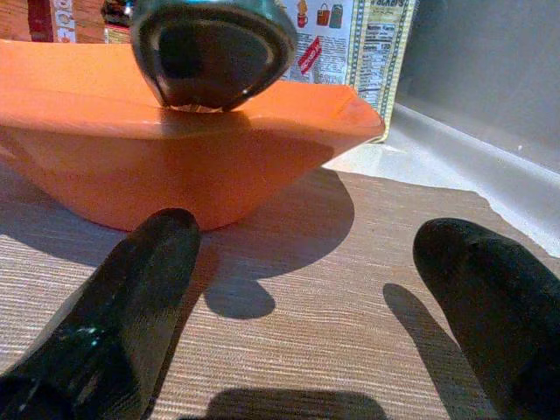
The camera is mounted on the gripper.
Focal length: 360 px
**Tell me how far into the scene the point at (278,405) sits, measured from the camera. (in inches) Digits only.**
3.4

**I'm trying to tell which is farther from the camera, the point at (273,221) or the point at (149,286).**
point at (273,221)

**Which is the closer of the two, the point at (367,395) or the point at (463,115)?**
point at (367,395)

